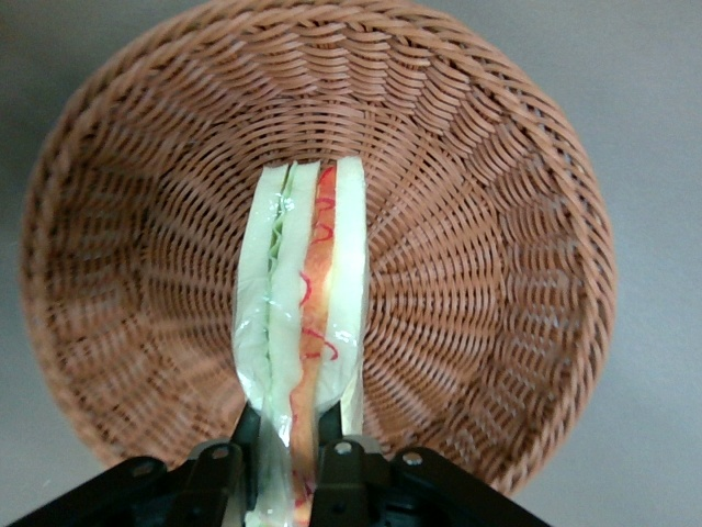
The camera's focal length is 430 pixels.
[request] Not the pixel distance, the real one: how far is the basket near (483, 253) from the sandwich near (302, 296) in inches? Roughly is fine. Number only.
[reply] 5
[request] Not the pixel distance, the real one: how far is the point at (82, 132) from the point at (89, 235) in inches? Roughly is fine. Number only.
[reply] 2
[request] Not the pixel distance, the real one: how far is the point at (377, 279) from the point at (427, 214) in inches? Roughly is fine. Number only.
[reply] 2
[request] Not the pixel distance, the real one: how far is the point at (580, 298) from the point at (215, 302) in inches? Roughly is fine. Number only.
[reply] 8
